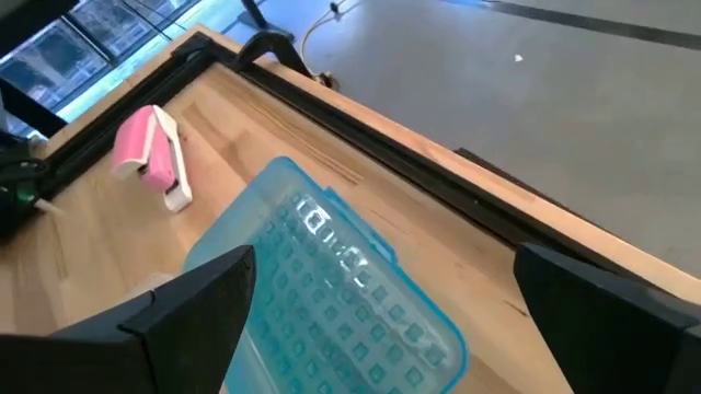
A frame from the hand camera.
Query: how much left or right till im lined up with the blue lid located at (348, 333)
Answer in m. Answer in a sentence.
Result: The arm's lateral step to align the jaws with the blue lid located at (348, 333) is 0.016 meters left.
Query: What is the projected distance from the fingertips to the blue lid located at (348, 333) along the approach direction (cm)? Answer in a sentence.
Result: Looking down the gripper's axis, the fingertips are behind the blue lid located at (348, 333) by 10.3 centimeters.
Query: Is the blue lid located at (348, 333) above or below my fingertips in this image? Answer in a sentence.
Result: The blue lid located at (348, 333) appears below the fingertips in the image.
